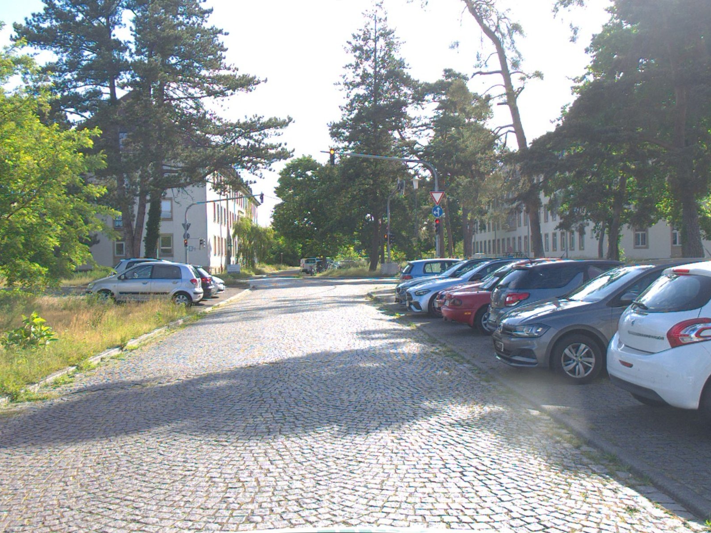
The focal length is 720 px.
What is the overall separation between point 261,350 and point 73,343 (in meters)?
3.05

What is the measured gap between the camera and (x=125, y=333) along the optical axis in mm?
13385

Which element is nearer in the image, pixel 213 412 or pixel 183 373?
pixel 213 412

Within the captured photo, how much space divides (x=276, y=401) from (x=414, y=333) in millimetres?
8070

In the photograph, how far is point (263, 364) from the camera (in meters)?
10.6

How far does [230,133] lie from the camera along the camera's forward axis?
4471 centimetres

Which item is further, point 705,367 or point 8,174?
point 8,174

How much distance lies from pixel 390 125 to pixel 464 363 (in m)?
53.4

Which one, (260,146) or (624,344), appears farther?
(260,146)

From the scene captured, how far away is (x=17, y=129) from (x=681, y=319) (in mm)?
19996

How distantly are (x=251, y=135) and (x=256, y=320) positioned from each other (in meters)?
29.9

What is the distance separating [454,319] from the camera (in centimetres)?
1490

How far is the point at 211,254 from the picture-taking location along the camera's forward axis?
74.0 m

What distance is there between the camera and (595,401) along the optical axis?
794cm

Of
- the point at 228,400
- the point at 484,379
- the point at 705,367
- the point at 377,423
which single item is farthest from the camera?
the point at 484,379

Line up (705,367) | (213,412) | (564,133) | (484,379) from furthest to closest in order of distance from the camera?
(564,133) → (484,379) → (213,412) → (705,367)

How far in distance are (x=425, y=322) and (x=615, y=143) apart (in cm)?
1075

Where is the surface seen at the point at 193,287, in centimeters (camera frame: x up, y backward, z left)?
(-65, -2332, 529)

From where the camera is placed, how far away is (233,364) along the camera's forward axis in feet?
35.1

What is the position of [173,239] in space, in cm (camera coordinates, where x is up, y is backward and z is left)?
(263, -7155, 1825)

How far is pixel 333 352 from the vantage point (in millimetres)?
11913

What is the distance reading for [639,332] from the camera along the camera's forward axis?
7.00 meters

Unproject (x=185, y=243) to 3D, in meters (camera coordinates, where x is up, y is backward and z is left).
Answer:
(1.90, -62.32, 14.81)
